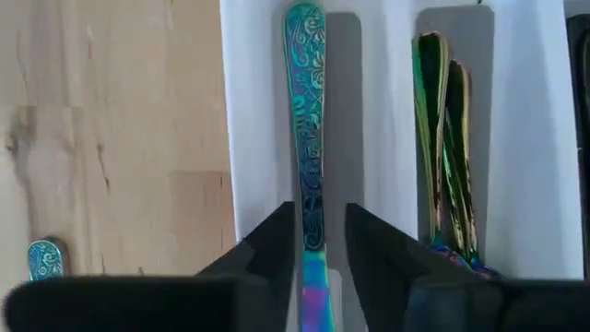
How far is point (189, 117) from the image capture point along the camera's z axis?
0.505 feet

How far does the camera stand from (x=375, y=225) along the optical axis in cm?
8.5

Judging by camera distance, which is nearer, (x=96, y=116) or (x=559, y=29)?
(x=559, y=29)

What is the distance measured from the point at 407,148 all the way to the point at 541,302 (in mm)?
106

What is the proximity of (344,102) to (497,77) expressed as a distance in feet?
0.23

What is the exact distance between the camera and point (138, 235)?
0.530 ft

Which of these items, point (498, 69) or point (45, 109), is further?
point (45, 109)

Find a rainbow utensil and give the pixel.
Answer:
(306, 120)

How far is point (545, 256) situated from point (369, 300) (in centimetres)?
10.6

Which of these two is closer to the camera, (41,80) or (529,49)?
(529,49)

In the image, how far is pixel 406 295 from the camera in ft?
0.20

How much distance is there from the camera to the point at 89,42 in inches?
6.00

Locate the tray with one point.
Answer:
(253, 110)

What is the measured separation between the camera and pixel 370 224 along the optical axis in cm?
8.6

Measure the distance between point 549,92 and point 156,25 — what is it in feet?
0.59

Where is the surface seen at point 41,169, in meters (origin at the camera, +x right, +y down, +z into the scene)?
(-0.136, 0.002, 0.160)

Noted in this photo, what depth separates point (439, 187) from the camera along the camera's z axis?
143 mm

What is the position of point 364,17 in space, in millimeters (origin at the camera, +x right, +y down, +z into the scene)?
(32, -67, 134)

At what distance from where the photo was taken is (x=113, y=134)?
0.16 m
